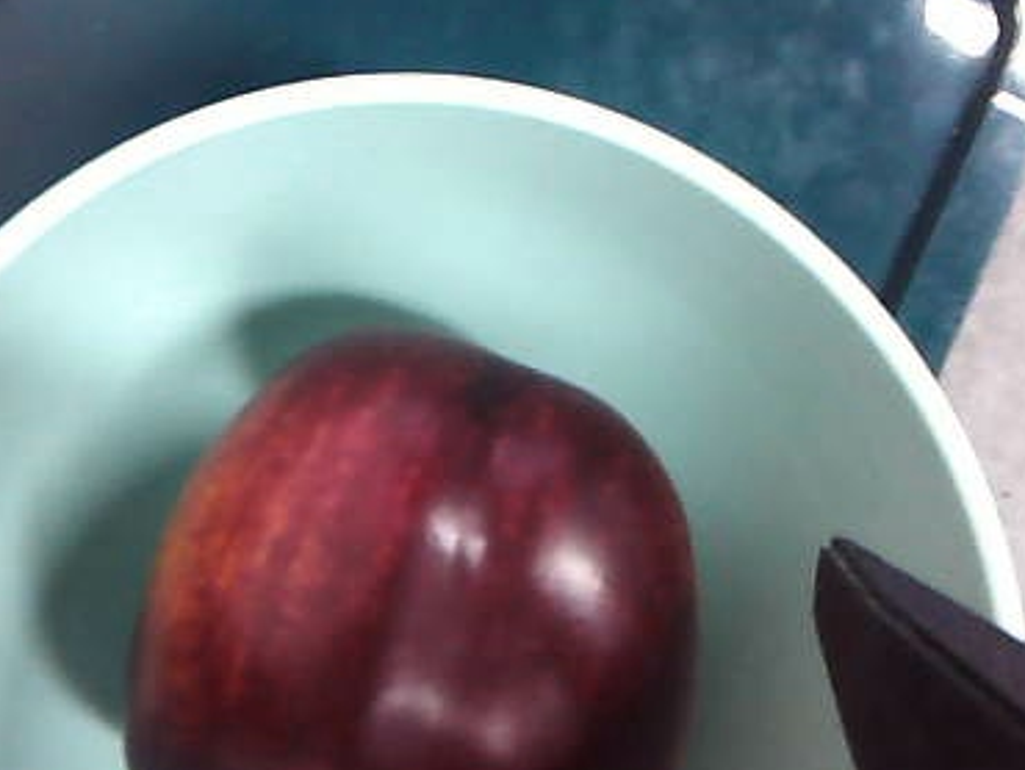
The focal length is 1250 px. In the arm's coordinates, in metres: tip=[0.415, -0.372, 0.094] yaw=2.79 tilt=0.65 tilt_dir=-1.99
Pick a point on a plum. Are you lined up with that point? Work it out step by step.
Plum: pixel (419, 641)
Spot straight below the gripper: (403, 588)
Gap right in the picture ≈ 0.002 m
Gap up in the picture ≈ -0.006 m
Picture right, in the arm's axes = (cos(yaw), sin(yaw)) = (cos(2.79), sin(2.79)) = (-0.939, 0.344)
Picture up, in the arm's axes = (-sin(yaw), cos(yaw)) = (-0.344, -0.939)
Move = gap right * picture right + gap up * picture up = 0.002 * (-0.939, 0.344) + (-0.006) * (-0.344, -0.939) = (0.000, 0.006) m
Target = tip + move = (0.415, -0.372) + (0.000, 0.006) = (0.415, -0.366) m
Distance to move = sqrt(0.000^2 + 0.006^2) = 0.006 m
Lined up (within 0.02 m)? 0.006 < 0.02, so yes
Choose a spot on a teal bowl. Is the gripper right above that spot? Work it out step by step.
Teal bowl: pixel (322, 211)
Spot straight below the gripper: (403, 588)
Gap right in the picture ≈ -0.009 m
Gap up in the picture ≈ 0.049 m
Picture right, in the arm's axes = (cos(yaw), sin(yaw)) = (cos(2.79), sin(2.79)) = (-0.939, 0.344)
Picture up, in the arm's axes = (-sin(yaw), cos(yaw)) = (-0.344, -0.939)
Move = gap right * picture right + gap up * picture up = -0.009 * (-0.939, 0.344) + 0.049 * (-0.344, -0.939) = (-0.008, -0.049) m
Target = tip + move = (0.415, -0.372) + (-0.008, -0.049) = (0.407, -0.421) m
Distance to move = sqrt((-0.008)^2 + (-0.049)^2) = 0.050 m
Lined up (within 0.02 m)? 0.050 >= 0.02, so no
